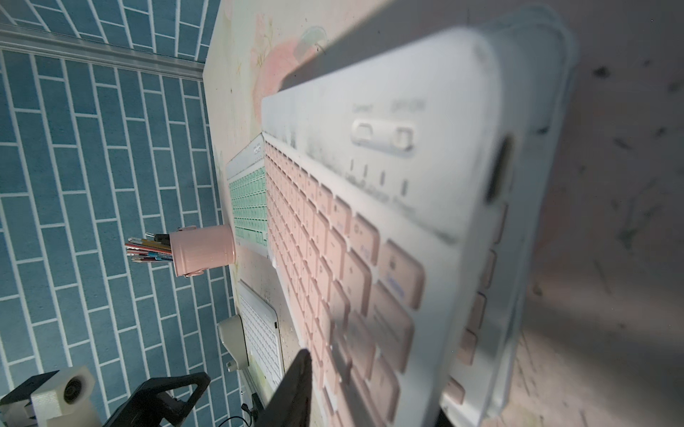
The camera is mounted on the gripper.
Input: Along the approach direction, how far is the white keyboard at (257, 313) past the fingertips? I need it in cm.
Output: In the pointing direction, the distance still to close between the jaws and the white keyboard at (257, 313) is 25.2 cm.
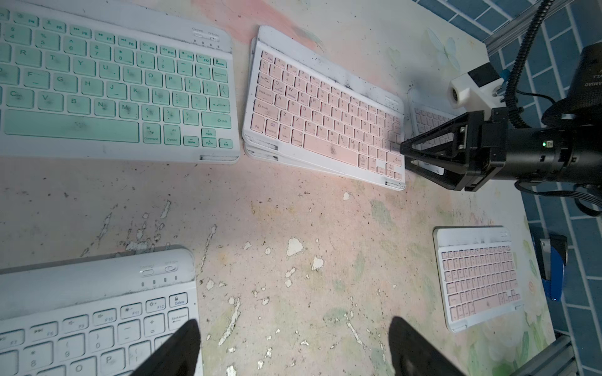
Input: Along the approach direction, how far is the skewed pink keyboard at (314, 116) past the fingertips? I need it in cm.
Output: In the pointing direction, the distance still to close between the jaws and the skewed pink keyboard at (314, 116) is 21.5 cm.
